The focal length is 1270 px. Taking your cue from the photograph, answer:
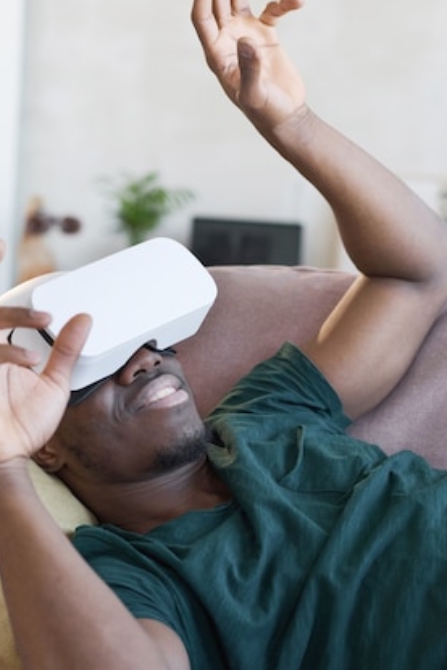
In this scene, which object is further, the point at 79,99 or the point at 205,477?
the point at 79,99

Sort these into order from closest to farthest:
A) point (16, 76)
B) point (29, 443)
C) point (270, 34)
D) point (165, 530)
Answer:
point (29, 443)
point (165, 530)
point (270, 34)
point (16, 76)

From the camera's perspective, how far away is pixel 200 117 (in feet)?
18.6

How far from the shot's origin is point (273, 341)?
195 centimetres

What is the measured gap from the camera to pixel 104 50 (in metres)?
5.70

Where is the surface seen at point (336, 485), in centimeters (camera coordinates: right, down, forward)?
(14, 19, 162)

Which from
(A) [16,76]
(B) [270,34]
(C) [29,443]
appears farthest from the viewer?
(A) [16,76]

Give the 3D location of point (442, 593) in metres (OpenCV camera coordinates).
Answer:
(0.25, 0.30, 1.46)

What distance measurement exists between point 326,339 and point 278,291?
183 mm

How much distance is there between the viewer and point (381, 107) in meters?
5.59

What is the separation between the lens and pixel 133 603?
4.46ft

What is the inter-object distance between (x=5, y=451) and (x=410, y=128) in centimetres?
456

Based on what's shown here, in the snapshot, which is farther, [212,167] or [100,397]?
[212,167]

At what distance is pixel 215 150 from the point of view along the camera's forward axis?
18.7 ft

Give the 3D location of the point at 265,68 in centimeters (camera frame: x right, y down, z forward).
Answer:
(6, -37, 178)

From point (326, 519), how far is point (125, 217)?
405 centimetres

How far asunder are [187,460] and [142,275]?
0.81 feet

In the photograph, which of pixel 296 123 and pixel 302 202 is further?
pixel 302 202

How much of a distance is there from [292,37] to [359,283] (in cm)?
391

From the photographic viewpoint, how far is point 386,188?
1.83 m

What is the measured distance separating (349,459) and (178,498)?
23 centimetres

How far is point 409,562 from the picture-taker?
1.49 m

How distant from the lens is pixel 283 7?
179 cm
